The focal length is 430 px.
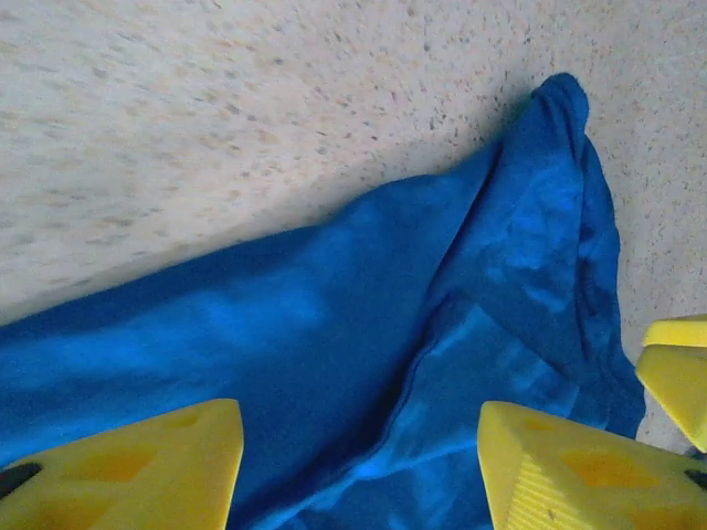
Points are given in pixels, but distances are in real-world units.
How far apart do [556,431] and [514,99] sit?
21.1 cm

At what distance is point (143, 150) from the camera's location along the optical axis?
0.496ft

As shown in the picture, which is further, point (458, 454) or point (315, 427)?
point (458, 454)

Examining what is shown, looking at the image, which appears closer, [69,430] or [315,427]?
[69,430]

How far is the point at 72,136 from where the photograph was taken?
0.461 feet

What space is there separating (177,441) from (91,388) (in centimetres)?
9.2

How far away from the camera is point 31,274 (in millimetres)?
138

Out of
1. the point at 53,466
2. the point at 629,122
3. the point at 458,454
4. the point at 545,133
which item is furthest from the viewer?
the point at 629,122

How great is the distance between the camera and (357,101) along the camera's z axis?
191 mm

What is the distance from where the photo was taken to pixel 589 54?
26.8 centimetres

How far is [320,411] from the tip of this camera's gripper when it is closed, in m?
0.090

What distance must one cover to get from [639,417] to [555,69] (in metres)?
0.251

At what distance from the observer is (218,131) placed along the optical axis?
16.3 centimetres

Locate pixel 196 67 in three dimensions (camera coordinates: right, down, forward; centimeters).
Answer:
(-5.8, -7.2, 15.7)

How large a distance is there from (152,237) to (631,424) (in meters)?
0.335

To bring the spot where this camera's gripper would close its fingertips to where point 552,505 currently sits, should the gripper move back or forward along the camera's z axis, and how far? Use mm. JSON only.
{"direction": "back", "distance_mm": 33}

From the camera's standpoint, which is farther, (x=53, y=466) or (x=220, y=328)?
(x=220, y=328)

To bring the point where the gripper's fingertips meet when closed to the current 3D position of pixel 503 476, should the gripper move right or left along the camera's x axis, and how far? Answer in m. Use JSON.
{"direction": "right", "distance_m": 0.026}

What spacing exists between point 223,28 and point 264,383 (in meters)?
0.136

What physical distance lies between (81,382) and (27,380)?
0.015 metres

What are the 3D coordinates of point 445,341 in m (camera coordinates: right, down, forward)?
(0.042, 0.036, 0.198)

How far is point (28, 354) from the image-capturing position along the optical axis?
133 mm

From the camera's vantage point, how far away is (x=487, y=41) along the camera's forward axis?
0.740ft

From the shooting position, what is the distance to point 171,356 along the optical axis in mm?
152

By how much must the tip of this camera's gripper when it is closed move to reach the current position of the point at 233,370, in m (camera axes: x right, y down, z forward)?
(-0.047, 0.006, 0.070)

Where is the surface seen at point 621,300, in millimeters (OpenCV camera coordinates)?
(193, 26, 308)

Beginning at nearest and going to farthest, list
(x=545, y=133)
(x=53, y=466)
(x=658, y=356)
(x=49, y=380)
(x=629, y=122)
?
(x=53, y=466) < (x=49, y=380) < (x=658, y=356) < (x=545, y=133) < (x=629, y=122)
